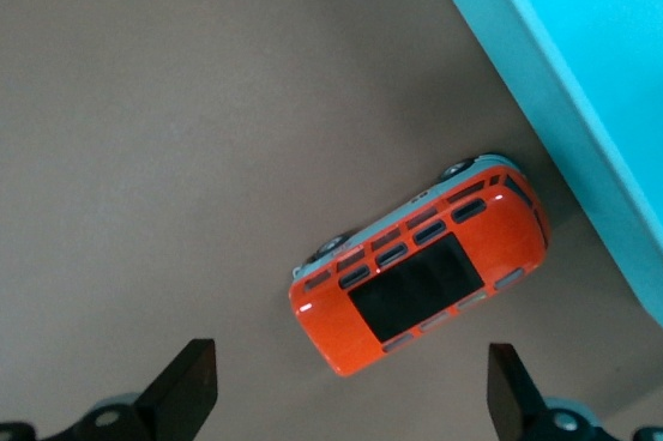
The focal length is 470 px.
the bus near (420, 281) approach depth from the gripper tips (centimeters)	2.8
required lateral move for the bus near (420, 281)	right
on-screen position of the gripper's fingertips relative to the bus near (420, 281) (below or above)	below
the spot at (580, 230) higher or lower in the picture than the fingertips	higher
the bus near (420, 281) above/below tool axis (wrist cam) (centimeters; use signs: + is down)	-1.7
